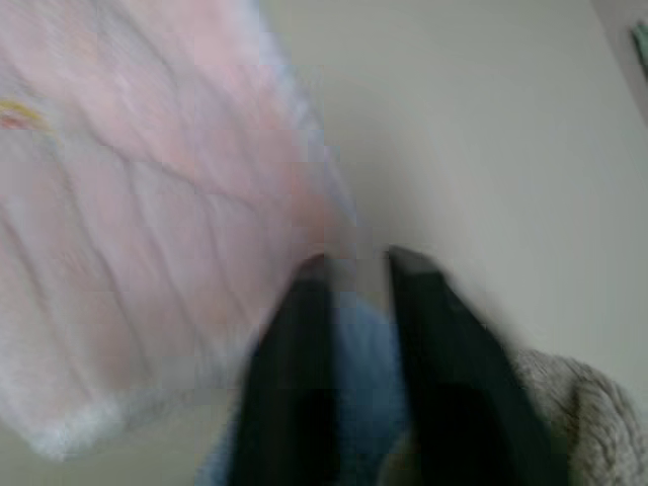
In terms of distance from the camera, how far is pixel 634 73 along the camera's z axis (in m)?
0.321

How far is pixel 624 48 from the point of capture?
32.7cm

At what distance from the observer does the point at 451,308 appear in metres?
0.072

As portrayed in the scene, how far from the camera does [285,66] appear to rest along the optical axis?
0.149 m

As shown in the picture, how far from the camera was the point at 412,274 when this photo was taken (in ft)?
0.263

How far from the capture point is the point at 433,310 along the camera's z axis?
0.071 m
